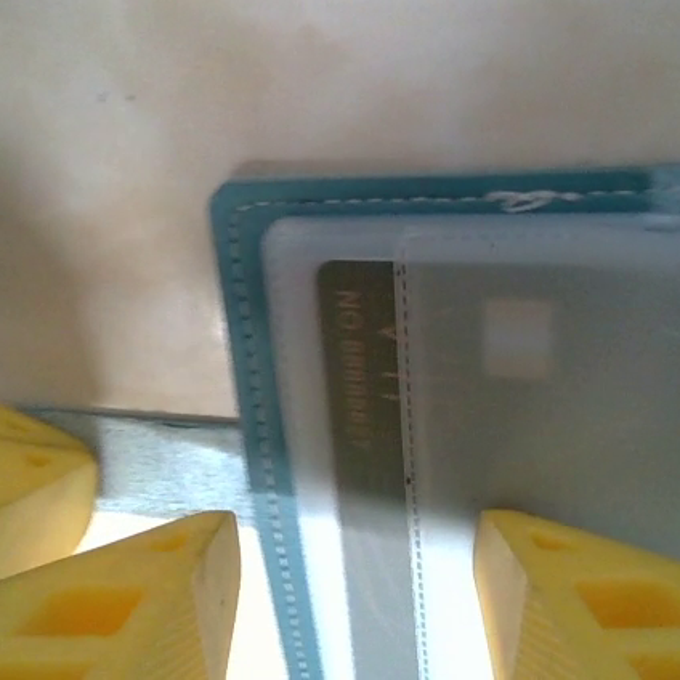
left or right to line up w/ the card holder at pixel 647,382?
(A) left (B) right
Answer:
(B)
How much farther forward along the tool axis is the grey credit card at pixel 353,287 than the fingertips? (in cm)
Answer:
1.3 cm.
